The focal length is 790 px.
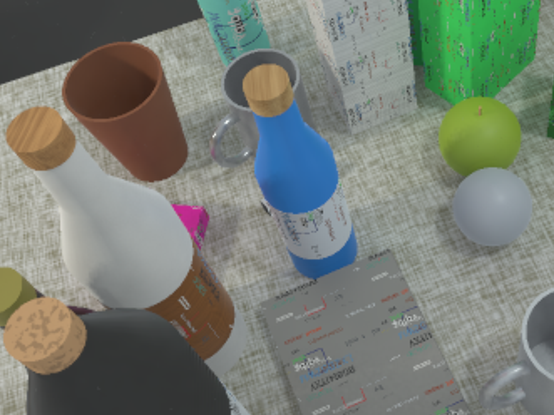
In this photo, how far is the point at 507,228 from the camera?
623mm

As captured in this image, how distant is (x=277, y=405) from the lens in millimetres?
639

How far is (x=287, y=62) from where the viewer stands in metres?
0.71

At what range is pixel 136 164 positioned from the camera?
749 millimetres

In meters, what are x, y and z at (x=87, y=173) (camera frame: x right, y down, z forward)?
(-0.104, -0.019, 0.458)

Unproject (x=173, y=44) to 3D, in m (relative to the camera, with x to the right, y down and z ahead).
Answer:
(-0.110, -0.175, 0.871)

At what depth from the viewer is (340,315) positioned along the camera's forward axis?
2.123 ft

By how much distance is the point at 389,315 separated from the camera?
0.64 m

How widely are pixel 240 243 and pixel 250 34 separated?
21.2 cm

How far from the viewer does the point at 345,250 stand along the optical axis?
663 millimetres

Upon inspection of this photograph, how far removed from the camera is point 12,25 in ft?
7.78

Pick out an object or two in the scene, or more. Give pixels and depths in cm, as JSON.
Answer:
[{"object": "cup", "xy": [117, 92], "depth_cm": 76.2}, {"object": "box", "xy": [481, 2], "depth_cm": 62.5}]
